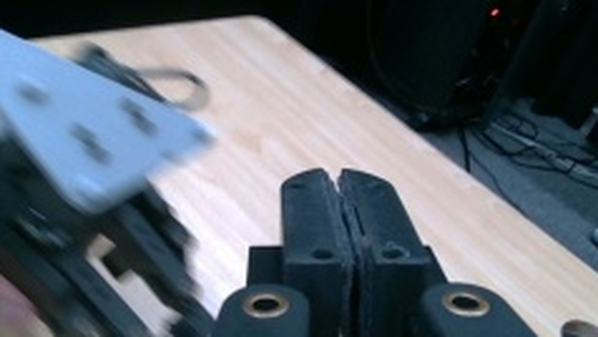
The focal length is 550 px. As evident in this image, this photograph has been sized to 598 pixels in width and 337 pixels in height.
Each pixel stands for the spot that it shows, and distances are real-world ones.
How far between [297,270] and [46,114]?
140mm

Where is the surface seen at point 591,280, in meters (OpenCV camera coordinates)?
(0.252, 0.096, 0.472)

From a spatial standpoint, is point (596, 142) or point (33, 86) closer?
point (33, 86)

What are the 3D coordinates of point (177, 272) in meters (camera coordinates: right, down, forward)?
(-0.055, 0.047, 0.246)

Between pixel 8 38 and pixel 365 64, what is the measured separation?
1.866m

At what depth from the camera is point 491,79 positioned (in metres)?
2.070

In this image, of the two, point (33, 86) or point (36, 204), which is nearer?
point (33, 86)

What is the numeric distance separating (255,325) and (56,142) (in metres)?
0.143

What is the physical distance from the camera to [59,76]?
0.189m

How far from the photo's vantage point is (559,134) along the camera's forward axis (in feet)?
7.141

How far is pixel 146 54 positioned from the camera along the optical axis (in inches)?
23.65

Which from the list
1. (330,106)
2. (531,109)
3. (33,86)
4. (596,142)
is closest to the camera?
(33,86)

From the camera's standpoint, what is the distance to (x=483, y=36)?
201.4cm

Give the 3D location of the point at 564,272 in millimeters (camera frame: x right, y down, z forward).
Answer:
(227, 90, 471)

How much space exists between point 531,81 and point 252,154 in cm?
202.1

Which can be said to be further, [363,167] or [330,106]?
[330,106]

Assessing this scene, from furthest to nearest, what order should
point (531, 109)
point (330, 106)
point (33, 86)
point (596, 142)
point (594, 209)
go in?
point (531, 109) > point (596, 142) > point (594, 209) > point (330, 106) > point (33, 86)

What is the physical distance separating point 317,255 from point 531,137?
222.1 cm

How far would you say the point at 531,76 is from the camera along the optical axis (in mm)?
2221

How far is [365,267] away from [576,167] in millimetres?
2164

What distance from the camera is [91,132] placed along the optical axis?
0.191m

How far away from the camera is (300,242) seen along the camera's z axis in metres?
0.082

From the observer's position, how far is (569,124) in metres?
2.255
